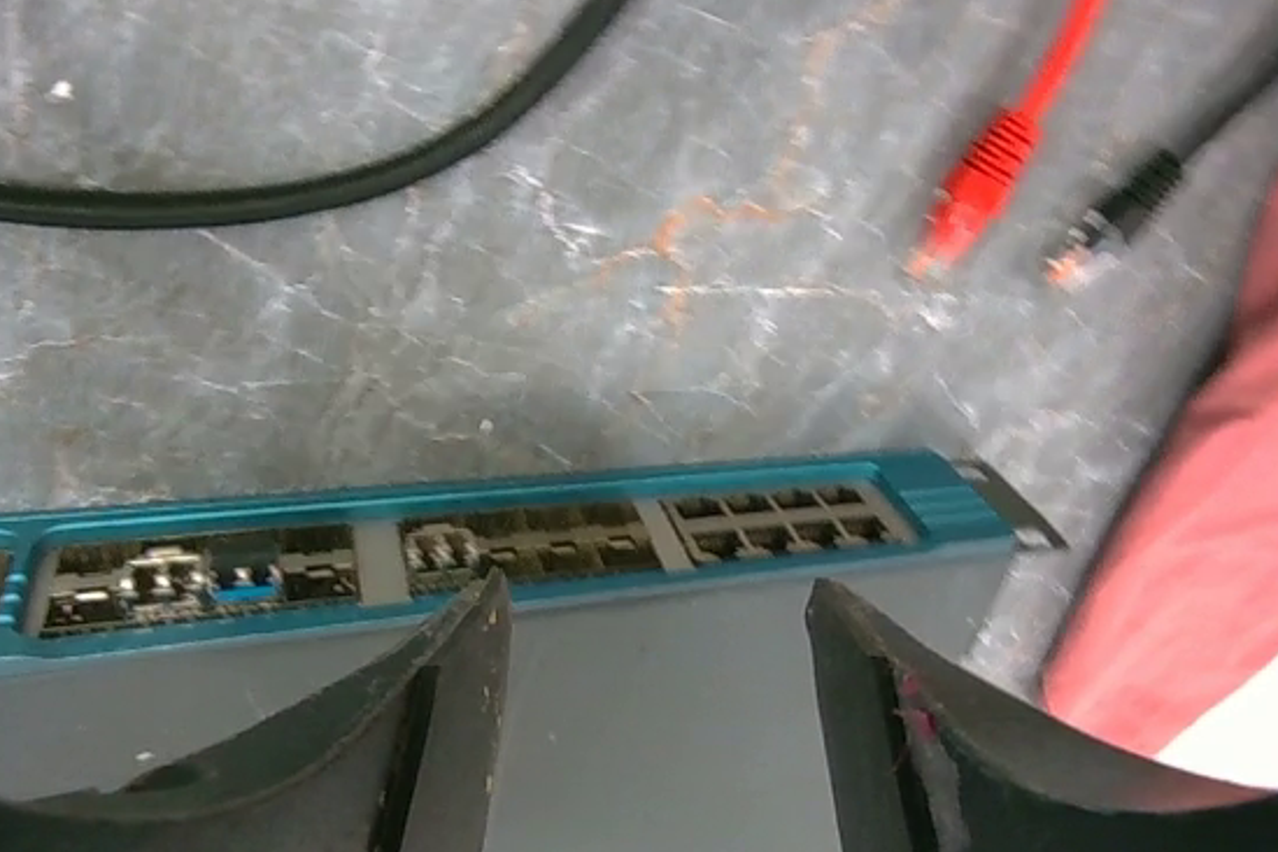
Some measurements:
> How far should the jaws open to grab the red plug near 978,192? Report lengths in m.
Maybe 0.015m.
> Out of the red plug near 978,192 and the red cloth, which one is the farther away?
The red cloth is more distant.
